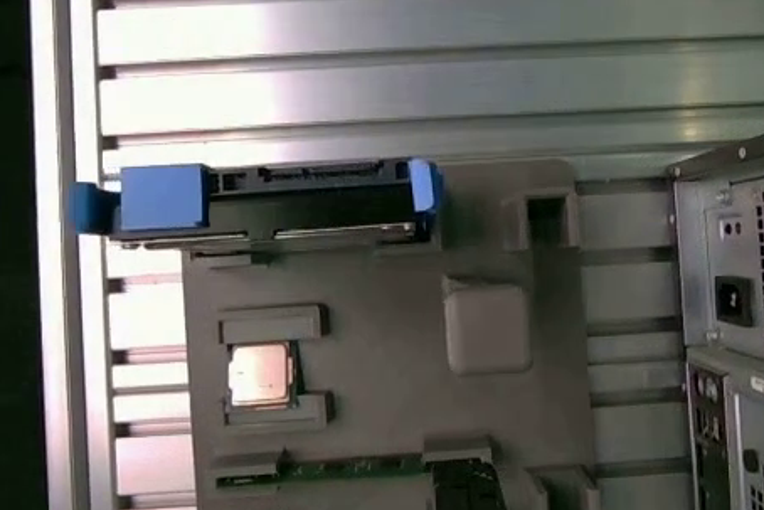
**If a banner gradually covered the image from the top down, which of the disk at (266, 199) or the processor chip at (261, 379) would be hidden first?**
the disk

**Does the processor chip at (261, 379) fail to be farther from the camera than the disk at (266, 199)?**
no

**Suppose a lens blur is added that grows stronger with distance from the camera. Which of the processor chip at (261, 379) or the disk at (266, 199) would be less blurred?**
the disk

